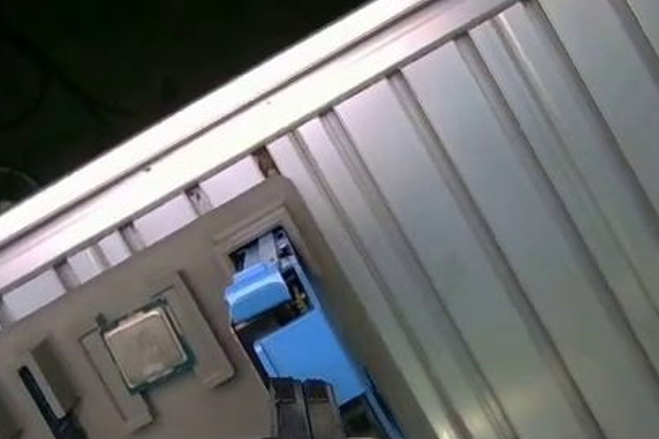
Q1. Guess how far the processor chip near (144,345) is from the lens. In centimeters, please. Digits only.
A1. 31.4

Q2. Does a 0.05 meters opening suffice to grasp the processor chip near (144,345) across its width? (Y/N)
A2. Y

